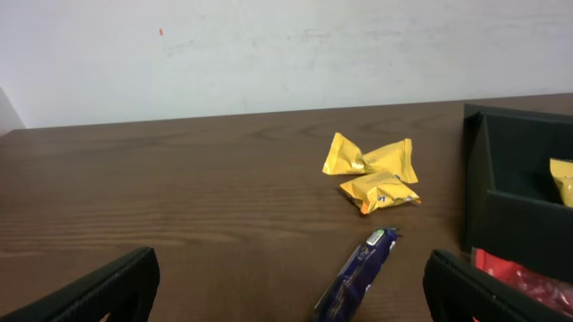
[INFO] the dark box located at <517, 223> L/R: right
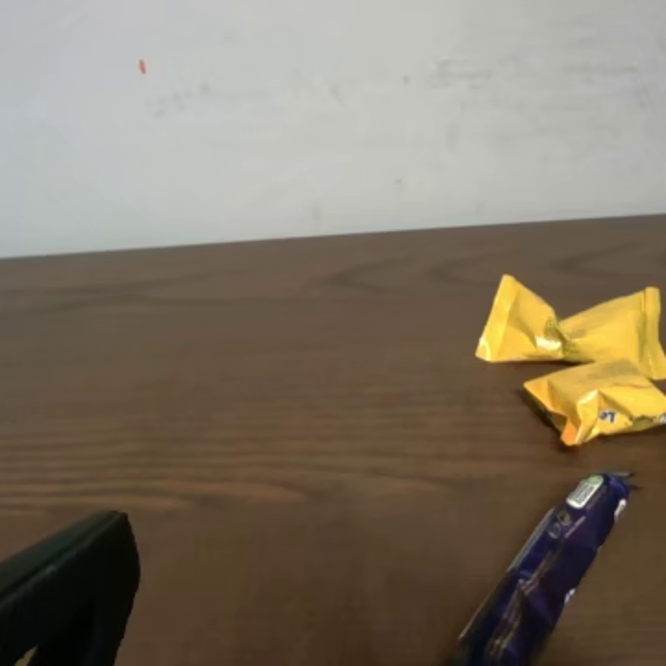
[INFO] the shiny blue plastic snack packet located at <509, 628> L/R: right
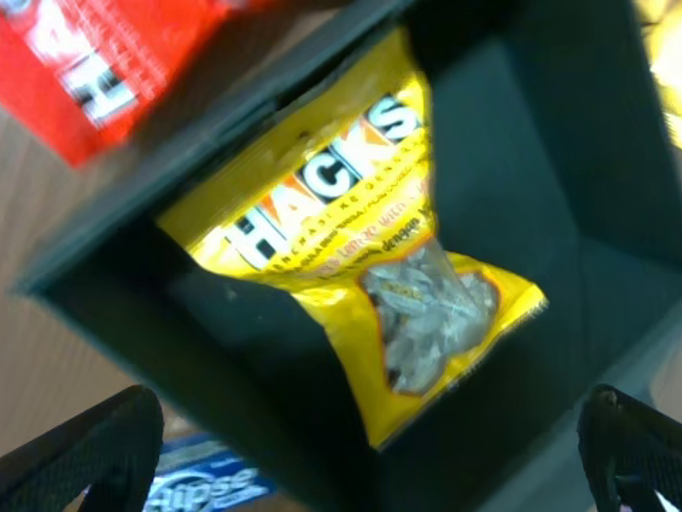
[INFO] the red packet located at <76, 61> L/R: left
